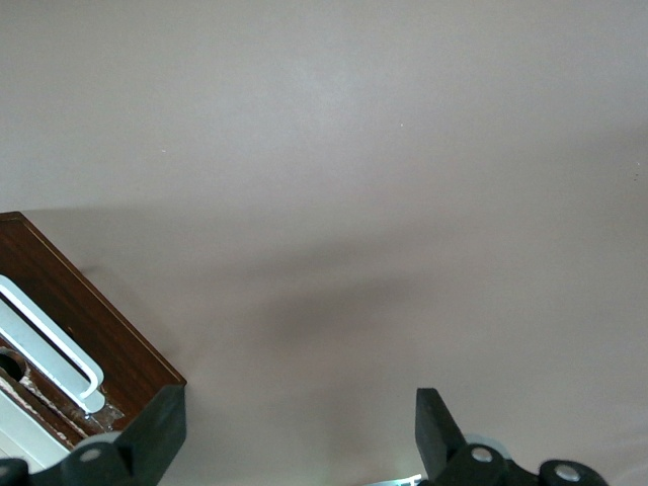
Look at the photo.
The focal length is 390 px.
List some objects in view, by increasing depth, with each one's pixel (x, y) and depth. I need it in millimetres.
white metal bracket: [32, 332], 435 mm
dark brown wooden board: [135, 372], 555 mm

